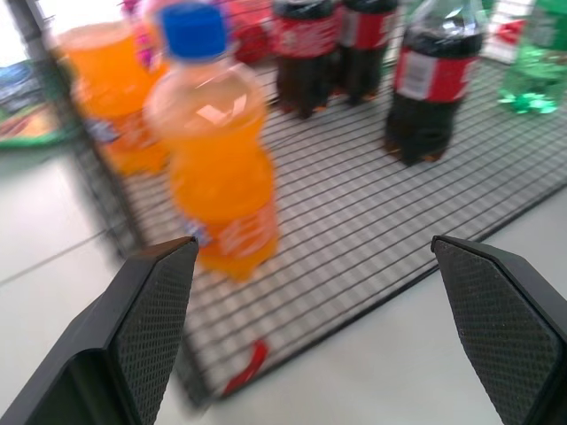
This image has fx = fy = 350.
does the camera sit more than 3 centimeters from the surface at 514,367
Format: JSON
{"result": true}

